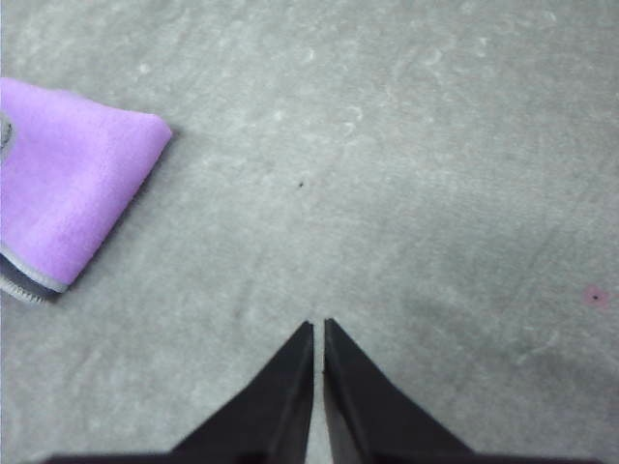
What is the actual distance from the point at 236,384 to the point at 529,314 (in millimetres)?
142

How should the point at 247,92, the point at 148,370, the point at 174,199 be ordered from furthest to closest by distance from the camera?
the point at 247,92 → the point at 174,199 → the point at 148,370

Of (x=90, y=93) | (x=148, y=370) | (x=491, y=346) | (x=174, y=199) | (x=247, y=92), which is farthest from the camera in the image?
(x=90, y=93)

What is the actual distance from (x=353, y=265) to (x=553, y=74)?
0.160 metres

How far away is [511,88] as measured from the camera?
0.255 m

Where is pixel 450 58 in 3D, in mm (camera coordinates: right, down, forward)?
(82, -107, 274)

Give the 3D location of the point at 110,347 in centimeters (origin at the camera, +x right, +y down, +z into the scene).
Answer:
(-11.3, 6.4, 24.0)

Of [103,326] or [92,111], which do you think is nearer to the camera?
[103,326]

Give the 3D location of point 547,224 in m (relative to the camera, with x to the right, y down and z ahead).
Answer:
(0.113, -0.003, 0.216)

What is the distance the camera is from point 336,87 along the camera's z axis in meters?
0.284

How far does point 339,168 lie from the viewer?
0.257m

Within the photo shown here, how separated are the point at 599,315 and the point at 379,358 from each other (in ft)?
0.324

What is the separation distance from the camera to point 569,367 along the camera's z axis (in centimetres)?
18.8

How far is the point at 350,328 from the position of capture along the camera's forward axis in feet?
0.707

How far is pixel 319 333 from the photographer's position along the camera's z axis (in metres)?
0.117

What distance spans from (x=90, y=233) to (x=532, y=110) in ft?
0.866

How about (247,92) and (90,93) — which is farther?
(90,93)

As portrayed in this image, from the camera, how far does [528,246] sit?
21.4 cm

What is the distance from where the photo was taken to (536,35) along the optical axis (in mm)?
267

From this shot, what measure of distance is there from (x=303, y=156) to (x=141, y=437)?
174 mm

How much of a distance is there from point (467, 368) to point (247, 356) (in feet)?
0.345

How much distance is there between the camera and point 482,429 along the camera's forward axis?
0.185 meters

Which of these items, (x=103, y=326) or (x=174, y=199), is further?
(x=174, y=199)
